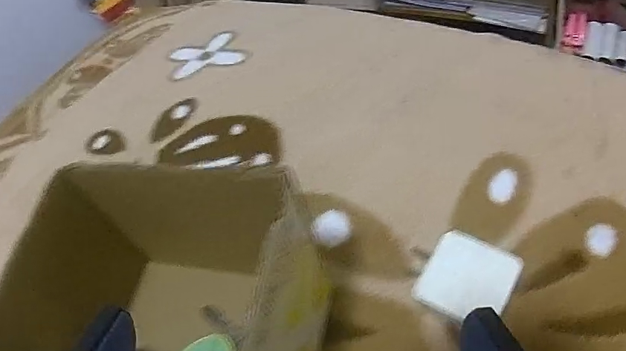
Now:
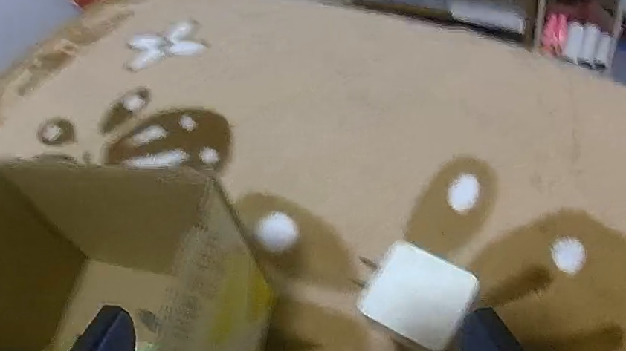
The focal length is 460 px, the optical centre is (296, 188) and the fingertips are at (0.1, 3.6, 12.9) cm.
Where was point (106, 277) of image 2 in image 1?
[167, 277]
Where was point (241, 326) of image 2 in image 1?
[308, 315]
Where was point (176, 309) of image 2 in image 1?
[262, 295]
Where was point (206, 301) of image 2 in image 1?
[283, 289]
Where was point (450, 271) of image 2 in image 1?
[497, 256]
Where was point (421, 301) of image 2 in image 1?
[470, 285]
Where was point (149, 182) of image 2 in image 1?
[222, 181]
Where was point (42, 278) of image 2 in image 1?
[106, 280]
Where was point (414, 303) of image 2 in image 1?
[464, 287]
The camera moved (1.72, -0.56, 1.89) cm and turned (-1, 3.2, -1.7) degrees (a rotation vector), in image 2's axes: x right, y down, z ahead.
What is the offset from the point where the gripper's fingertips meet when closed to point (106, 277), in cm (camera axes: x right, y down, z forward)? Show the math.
Match in image 1: (167, 277)
Lens distortion: too large to triangulate
Depth by eye ~ 27.7 cm
Right of the camera ~ -12.4 cm
Down from the camera ~ 5.8 cm
From the fingertips = (right, down, depth) - fingertips = (-12.4, 5.8, 27.7) - (0.1, 3.6, 12.9) = (-12.5, 2.2, 14.8) cm
Between the fingers? no
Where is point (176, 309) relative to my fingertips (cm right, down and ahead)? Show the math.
Match in image 1: (262, 295)
Lens distortion: too large to triangulate
Depth by eye ~ 14.3 cm
Right of the camera ~ -3.9 cm
Down from the camera ~ 4.0 cm
From the fingertips = (right, down, depth) - fingertips = (-3.9, 4.0, 14.3) - (0.1, 3.6, 12.9) = (-4.0, 0.4, 1.4) cm
Between the fingers? maybe
